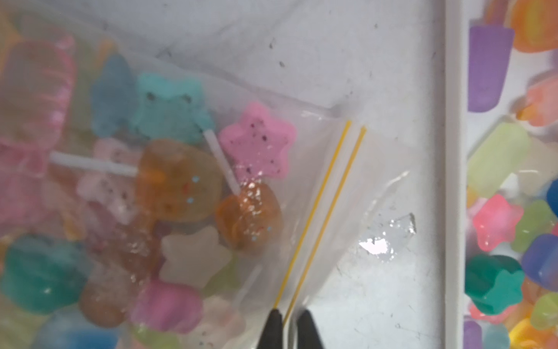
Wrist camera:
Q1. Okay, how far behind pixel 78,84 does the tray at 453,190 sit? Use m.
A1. 0.023 meters

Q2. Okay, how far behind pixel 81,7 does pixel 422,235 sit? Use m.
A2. 0.029 meters

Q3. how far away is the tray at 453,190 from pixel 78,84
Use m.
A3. 0.125 meters

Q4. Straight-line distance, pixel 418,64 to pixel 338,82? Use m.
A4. 0.030 meters

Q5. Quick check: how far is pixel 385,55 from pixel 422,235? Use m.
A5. 0.069 meters

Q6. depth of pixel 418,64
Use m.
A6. 0.089 meters

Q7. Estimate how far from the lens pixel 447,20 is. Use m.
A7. 0.085 meters

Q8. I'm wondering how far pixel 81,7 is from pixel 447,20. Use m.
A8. 0.113 meters

